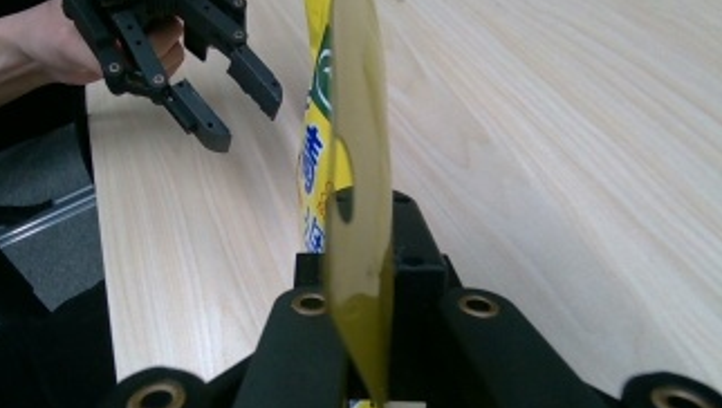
(1) camera distance: point (422, 54) less than point (315, 337)?
Solution: No
(2) Quick one: depth of point (137, 153)?
Solution: 14.4 inches
(3) Which one is deeper in the image, point (247, 323) or point (193, 167)?
Solution: Point (193, 167)
(4) quick q: point (465, 355) under 1 inch from the cam?
Solution: No
(5) Quick one: depth of point (476, 70)?
Solution: 13.8 inches
